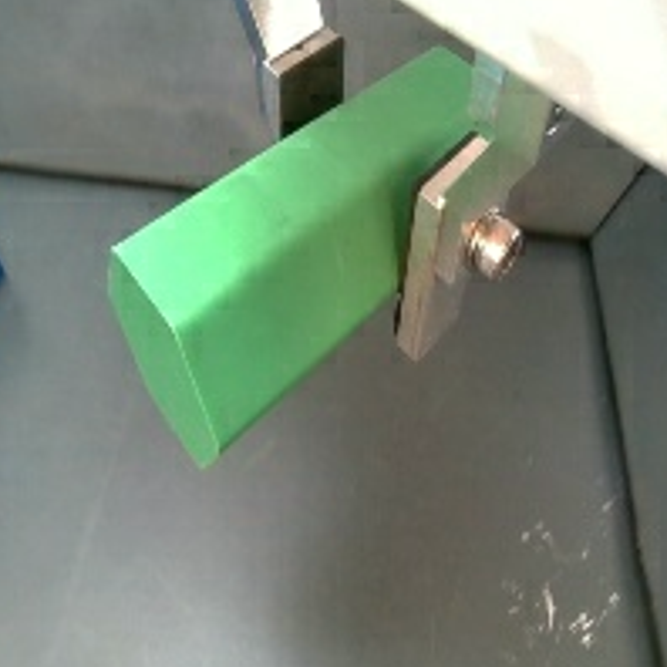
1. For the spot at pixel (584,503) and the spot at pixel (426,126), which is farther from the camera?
the spot at pixel (584,503)
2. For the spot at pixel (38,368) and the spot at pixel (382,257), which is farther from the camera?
the spot at pixel (38,368)
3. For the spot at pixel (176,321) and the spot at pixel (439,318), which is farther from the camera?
the spot at pixel (439,318)
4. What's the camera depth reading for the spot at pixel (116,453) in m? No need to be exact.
0.26 metres
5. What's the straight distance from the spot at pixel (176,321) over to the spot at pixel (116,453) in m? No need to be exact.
0.18 metres
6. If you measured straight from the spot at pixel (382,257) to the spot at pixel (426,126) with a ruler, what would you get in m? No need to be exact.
0.03 metres
